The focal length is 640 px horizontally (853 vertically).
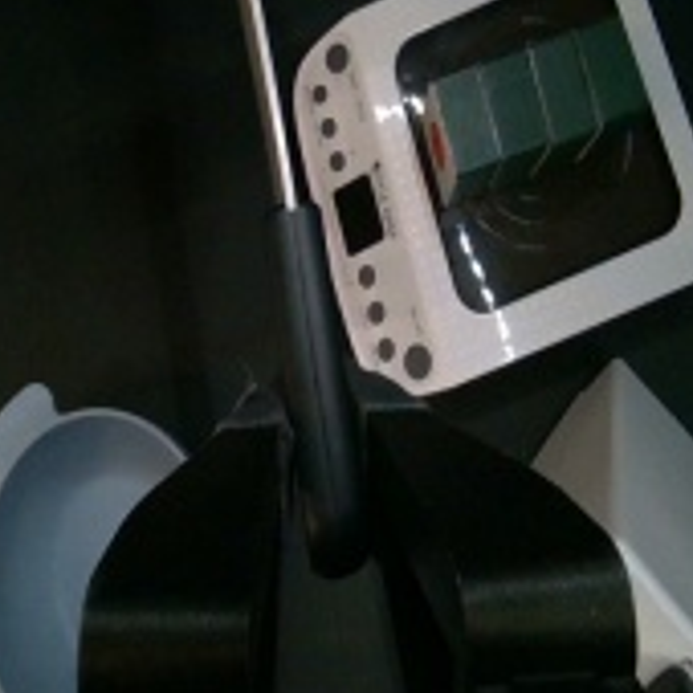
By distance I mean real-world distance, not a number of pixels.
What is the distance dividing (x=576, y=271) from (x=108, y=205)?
25.5 cm

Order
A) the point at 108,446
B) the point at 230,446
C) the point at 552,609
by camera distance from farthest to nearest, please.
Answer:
the point at 108,446, the point at 230,446, the point at 552,609

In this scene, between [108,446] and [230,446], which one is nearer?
[230,446]

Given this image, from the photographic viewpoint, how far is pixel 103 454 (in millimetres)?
321

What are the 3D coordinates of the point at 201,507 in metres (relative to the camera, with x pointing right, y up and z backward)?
(-0.020, -0.016, -0.086)

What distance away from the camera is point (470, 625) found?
0.075 m

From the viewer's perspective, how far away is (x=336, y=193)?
1.101ft

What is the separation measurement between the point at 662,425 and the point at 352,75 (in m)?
0.197

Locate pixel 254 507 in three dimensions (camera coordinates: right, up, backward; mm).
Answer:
(-13, -16, -88)

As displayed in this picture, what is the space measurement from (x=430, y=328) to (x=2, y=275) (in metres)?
0.245

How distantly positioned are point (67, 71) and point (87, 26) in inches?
0.96

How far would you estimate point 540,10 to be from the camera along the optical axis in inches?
13.37

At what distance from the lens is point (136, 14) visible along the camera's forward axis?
1.219 feet

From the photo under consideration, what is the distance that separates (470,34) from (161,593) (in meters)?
0.316

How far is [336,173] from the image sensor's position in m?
0.337

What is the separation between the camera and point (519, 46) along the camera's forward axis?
0.340 m

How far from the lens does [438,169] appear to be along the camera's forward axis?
31.7 cm

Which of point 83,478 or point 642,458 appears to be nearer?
point 642,458

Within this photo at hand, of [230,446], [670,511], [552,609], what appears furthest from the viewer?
[670,511]

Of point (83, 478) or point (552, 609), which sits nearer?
point (552, 609)

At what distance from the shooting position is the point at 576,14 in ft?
1.110

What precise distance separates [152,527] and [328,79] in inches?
11.30

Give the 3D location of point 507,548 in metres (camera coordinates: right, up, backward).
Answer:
(0.019, -0.018, -0.079)
